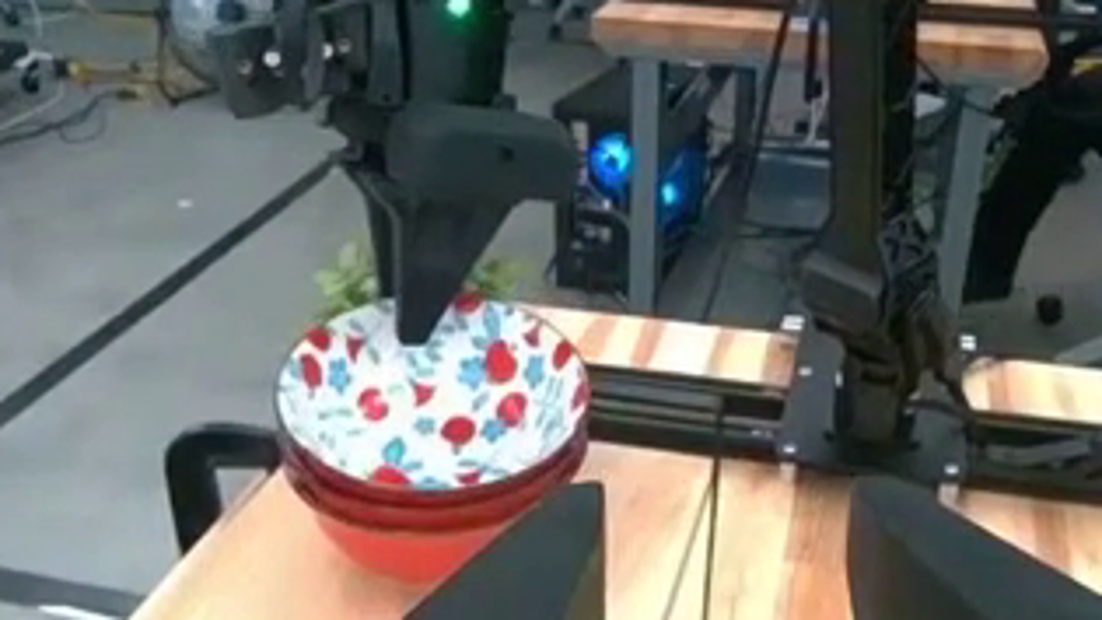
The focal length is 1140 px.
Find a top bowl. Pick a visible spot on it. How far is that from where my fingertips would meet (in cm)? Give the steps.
Where the fingertips would meet: pixel (738, 538), depth: about 11.0 cm
Top bowl: pixel (442, 415), depth: about 47.8 cm
Ahead = object depth - fingertip depth = 47.8 - 11.0 = 36.8 cm
Right of the fingertips: about -9.1 cm
Down from the fingertips: about 1.3 cm
Total distance = sqrt(ahead^2 + right^2 + down^2) = sqrt(36.8^2 + (-9.1)^2 + 1.3^2) = 37.9 cm
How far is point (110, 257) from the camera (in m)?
3.021
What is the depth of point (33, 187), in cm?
344.6
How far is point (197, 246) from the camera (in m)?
3.071
